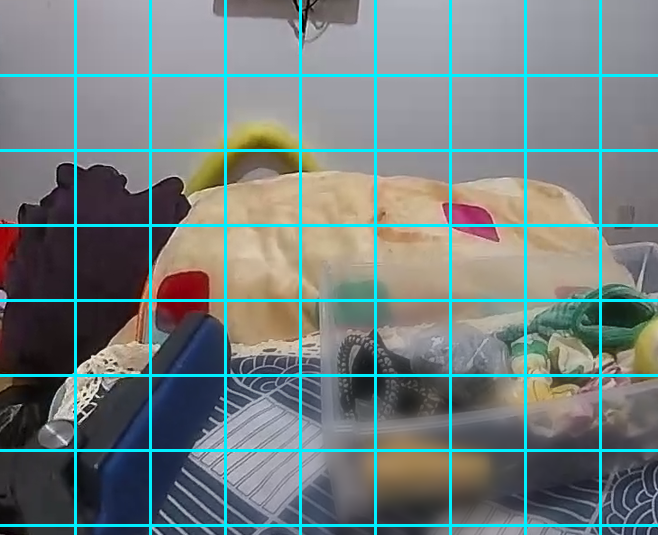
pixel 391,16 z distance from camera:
4.8 ft
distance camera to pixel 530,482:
0.9 ft
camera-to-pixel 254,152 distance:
5.2 ft
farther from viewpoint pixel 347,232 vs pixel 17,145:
pixel 17,145
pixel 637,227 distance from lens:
6.1 ft
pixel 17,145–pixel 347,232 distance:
4.3 ft
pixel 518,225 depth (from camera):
2.9 ft
